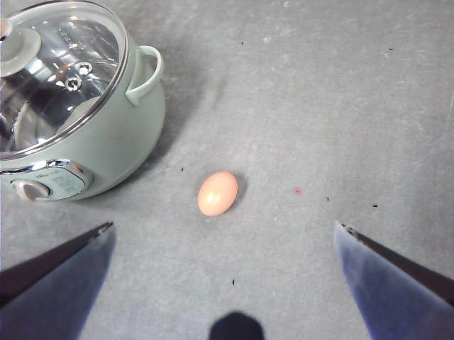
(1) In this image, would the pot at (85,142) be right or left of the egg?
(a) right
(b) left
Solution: b
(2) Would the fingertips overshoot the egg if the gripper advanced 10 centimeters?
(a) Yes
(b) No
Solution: b
